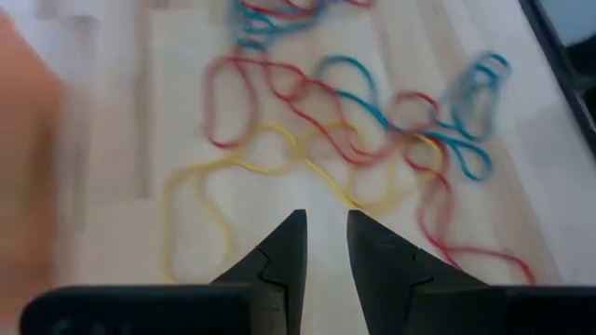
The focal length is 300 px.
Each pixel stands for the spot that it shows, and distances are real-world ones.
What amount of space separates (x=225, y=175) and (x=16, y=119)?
0.394 ft

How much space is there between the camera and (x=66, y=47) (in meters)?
0.23

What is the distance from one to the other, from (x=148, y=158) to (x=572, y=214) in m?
0.29

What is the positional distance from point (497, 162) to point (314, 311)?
6.55 inches

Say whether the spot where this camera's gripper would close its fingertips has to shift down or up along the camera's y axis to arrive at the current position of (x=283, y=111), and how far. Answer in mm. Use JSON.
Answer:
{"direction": "up", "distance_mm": 62}

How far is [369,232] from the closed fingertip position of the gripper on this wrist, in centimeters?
2.6

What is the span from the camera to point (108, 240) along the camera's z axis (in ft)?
0.61

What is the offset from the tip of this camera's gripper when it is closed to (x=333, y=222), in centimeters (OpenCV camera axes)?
(1.1, 1.5, 8.7)

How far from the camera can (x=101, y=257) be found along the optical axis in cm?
18.2

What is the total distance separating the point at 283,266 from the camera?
0.07 metres

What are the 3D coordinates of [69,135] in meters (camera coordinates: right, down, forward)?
(-0.159, -0.024, 0.205)

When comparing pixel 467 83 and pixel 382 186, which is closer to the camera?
pixel 382 186

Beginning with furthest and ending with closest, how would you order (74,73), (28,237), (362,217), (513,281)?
(74,73)
(513,281)
(28,237)
(362,217)

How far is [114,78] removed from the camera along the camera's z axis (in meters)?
0.22

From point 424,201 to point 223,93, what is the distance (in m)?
0.16

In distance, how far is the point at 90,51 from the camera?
0.741 ft

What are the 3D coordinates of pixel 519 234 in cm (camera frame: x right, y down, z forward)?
(14.8, 4.3, 20.2)

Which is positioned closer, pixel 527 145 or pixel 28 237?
pixel 28 237

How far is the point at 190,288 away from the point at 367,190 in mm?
179

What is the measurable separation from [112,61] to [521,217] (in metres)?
0.32

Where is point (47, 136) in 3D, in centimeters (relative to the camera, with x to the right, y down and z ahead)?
(-16.6, -2.2, 19.6)

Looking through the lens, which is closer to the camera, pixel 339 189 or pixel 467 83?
pixel 339 189

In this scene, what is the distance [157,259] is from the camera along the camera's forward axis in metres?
0.18

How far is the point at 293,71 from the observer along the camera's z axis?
23.1 centimetres

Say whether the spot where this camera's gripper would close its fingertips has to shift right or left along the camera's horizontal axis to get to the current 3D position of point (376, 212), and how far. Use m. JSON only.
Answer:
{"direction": "right", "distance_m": 0.040}

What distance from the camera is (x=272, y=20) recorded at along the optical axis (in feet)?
0.80

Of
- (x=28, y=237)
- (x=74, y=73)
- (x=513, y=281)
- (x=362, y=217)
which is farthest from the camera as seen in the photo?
(x=74, y=73)
